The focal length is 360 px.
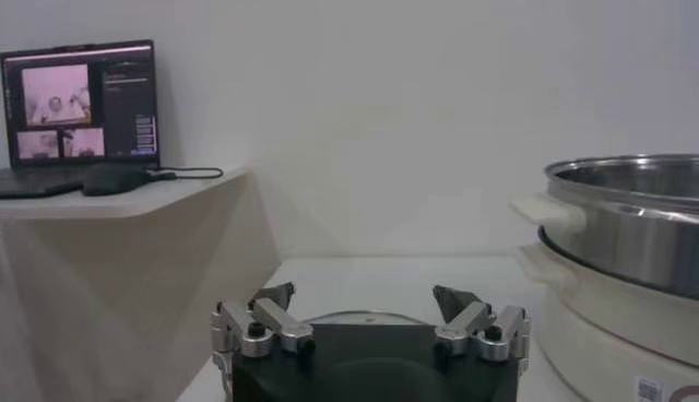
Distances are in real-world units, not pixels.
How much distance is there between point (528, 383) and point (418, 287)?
24.4cm

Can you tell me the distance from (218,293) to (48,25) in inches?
26.55

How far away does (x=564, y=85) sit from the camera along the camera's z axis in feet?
2.155

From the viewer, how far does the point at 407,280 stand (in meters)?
0.643

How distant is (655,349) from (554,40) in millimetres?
556

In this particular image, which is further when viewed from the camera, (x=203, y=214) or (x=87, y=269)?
(x=87, y=269)

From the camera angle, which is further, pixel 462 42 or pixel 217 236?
pixel 217 236

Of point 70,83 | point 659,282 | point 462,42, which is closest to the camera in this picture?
point 659,282

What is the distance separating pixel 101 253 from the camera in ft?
2.774

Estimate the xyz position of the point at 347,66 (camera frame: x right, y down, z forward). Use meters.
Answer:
(-0.006, -0.264, 0.694)

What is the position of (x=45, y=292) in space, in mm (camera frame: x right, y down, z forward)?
(-762, 223, 885)

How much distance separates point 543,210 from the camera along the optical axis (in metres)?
0.341

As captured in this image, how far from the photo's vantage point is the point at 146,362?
0.895 meters

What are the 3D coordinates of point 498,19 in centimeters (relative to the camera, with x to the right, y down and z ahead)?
(26.8, -33.2, 64.7)

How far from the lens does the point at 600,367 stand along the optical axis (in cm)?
33.1

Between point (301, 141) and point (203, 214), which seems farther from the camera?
point (203, 214)

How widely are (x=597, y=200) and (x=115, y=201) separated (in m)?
0.524

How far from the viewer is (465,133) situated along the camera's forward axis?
693 mm

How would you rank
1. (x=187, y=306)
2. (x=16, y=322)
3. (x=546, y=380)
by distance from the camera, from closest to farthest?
(x=546, y=380) → (x=187, y=306) → (x=16, y=322)

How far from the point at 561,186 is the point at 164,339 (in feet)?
3.008

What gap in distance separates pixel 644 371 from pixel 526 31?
575mm

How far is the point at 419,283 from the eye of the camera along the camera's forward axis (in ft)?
2.070

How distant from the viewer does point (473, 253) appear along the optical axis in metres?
0.741
